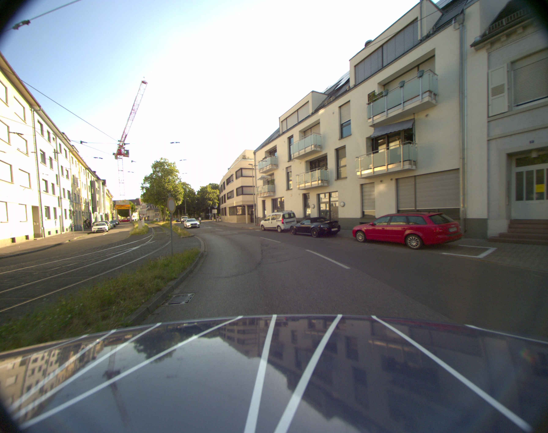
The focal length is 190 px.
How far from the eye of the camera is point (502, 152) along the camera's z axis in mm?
7911

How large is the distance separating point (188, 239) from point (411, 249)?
14424 millimetres

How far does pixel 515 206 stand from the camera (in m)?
8.11

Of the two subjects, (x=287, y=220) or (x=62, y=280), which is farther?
(x=287, y=220)

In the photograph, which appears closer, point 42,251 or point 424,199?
point 424,199

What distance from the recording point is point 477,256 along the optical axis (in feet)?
22.8

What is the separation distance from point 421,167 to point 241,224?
2614 centimetres

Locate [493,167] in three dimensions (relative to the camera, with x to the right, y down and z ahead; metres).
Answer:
(9.25, -2.18, 8.15)

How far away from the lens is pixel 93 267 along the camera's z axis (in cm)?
770

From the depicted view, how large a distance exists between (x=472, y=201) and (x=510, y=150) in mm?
2259

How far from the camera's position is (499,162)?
8.00 m

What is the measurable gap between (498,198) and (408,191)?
3.55 metres

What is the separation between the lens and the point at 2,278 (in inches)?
260

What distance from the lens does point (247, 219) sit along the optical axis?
33.4 m

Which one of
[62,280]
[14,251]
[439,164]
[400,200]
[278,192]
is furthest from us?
[278,192]

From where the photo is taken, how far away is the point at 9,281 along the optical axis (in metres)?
6.19

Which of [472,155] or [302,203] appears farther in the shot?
[302,203]

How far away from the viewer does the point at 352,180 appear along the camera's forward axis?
13.9 m

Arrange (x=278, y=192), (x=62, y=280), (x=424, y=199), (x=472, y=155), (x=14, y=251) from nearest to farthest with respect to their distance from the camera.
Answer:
1. (x=62, y=280)
2. (x=472, y=155)
3. (x=424, y=199)
4. (x=14, y=251)
5. (x=278, y=192)

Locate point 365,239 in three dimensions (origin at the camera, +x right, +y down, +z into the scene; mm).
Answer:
(4563, 1027, 9673)

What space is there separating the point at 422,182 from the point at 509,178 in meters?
3.00

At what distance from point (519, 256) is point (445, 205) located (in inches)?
141

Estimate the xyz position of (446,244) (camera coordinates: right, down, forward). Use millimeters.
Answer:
(6114, 933, 6853)
